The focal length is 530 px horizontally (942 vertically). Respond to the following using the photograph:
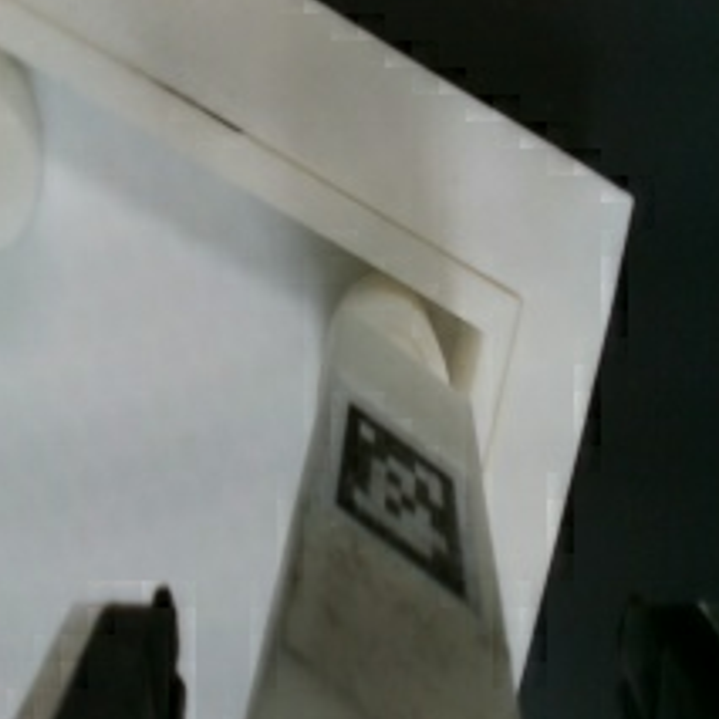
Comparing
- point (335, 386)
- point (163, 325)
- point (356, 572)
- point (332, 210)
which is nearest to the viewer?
point (356, 572)

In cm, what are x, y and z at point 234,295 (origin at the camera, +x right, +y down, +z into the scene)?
(-3.5, -1.0, 15.0)

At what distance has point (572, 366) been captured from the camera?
0.126 m

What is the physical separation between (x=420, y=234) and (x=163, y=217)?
73mm

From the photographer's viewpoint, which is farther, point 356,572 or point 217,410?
point 217,410

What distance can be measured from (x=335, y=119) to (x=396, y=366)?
0.113ft

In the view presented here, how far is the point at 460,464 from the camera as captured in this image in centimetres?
10.1

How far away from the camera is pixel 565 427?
128mm

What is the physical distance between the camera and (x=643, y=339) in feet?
0.504

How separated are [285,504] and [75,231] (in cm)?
7.2

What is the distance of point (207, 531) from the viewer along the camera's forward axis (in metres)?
0.158

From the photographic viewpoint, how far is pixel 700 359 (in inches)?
6.07

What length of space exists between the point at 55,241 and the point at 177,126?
0.174ft

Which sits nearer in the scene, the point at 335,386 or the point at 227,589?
the point at 335,386

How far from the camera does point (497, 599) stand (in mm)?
82

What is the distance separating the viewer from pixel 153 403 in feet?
0.506

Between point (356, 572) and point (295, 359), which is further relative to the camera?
point (295, 359)

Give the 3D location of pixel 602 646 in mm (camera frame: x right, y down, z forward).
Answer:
(76, 50, 166)

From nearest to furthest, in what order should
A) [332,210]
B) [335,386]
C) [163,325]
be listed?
[335,386] → [332,210] → [163,325]

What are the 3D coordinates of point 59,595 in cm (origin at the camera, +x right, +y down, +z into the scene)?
(-9.0, 4.0, 16.2)

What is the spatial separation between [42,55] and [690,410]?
17.8 cm

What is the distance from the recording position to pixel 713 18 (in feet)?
0.467

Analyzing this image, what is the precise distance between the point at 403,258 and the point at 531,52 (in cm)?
5.3
